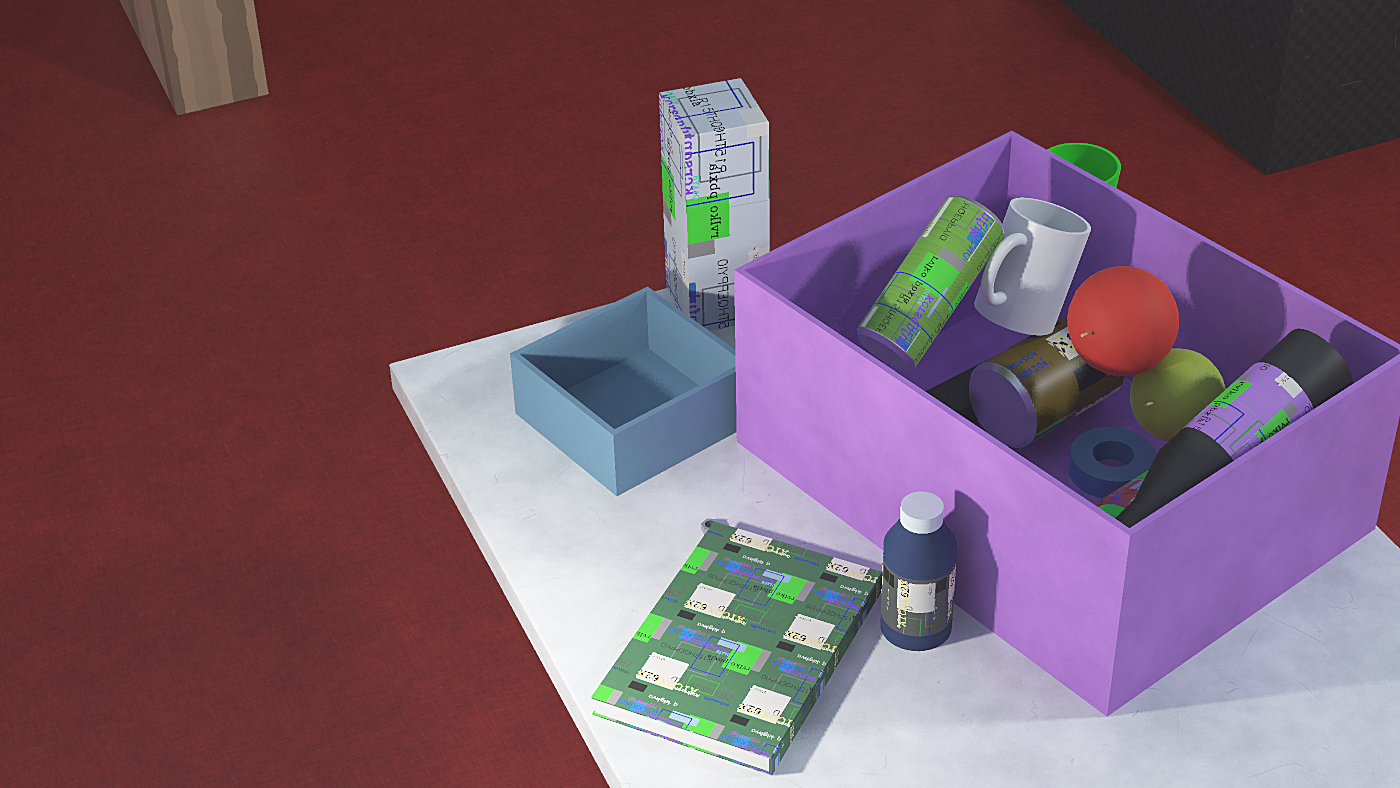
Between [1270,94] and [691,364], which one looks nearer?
[691,364]

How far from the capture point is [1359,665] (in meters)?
1.630

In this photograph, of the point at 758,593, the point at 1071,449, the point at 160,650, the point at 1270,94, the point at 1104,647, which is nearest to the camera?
the point at 1104,647

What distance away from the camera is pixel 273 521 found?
2839 millimetres

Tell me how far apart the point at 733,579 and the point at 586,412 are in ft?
0.618

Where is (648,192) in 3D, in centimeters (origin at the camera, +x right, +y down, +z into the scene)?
(-7.7, -30.0, 340.2)

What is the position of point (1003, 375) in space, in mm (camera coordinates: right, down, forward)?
(236, -14, 1776)

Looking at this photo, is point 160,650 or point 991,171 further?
point 160,650

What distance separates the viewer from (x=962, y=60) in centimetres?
368.5

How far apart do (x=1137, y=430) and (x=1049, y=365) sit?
0.108 meters

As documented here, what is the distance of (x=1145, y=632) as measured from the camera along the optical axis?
157.3 centimetres

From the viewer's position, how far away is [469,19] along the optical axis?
3826mm

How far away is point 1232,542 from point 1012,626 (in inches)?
6.58

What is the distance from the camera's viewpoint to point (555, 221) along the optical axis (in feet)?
10.982

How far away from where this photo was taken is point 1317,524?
167.1cm

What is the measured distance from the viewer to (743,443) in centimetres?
183.4
